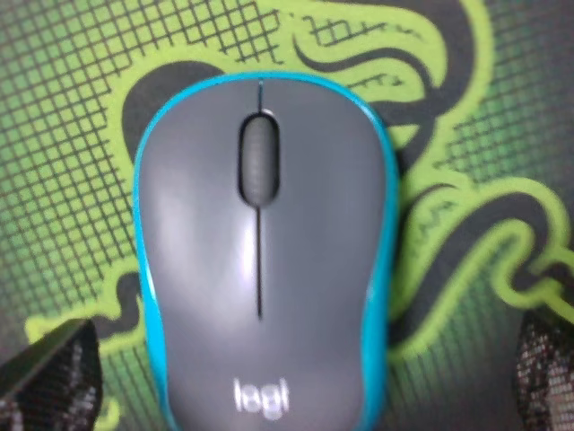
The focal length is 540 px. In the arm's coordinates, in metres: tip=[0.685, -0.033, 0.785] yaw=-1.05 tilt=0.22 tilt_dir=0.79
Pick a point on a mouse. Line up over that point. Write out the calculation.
Mouse: at (265, 179)
Spot straight below the gripper: (300, 352)
Offset right in the image ≈ -0.008 m
Offset up in the image ≈ 0.038 m
Image right, in the arm's axes = (cos(yaw), sin(yaw)) = (cos(-1.05), sin(-1.05)) = (0.498, -0.867)
Image up, in the arm's axes = (-sin(yaw), cos(yaw)) = (0.867, 0.498)
Move = offset right · image right + offset up · image up = -0.008 · (0.498, -0.867) + 0.038 · (0.867, 0.498) = (0.029, 0.026) m
Target = tip + move = (0.685, -0.033) + (0.029, 0.026) = (0.714, -0.007) m
Length of the move = √(0.029² + 0.026²) = 0.039 m
Lined up already (within 0.02 m)? 0.039 ≥ 0.02, so no
